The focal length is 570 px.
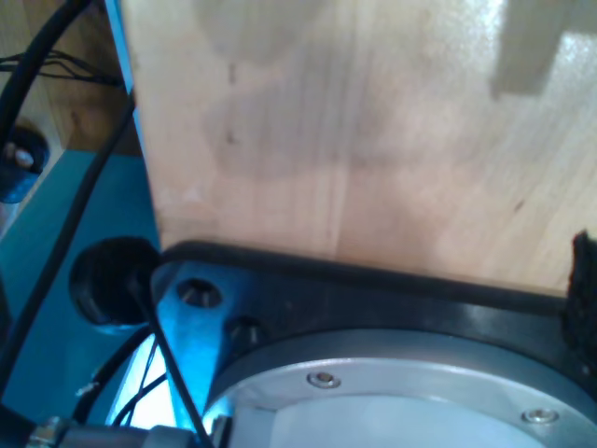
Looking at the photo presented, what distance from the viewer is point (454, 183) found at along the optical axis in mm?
112

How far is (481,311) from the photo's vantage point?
0.129m

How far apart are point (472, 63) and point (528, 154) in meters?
0.022

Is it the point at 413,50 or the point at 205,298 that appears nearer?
the point at 413,50

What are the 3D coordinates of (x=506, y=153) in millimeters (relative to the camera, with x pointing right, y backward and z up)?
(39, -106, 14)

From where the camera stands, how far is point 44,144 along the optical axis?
1.155m

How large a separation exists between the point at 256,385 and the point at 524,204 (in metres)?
0.080

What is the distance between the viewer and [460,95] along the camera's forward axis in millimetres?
99

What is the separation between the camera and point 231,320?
0.482 ft

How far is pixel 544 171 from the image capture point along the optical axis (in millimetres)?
107

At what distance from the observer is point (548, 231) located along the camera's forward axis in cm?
11.8

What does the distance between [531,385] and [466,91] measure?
0.241 feet

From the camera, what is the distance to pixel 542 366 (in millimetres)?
136

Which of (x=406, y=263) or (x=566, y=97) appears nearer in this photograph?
(x=566, y=97)

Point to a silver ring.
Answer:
(392, 383)

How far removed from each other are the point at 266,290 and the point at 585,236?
71mm

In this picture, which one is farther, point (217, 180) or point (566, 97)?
point (217, 180)

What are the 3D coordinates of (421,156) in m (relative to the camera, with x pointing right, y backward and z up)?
(0.024, -0.109, 0.014)
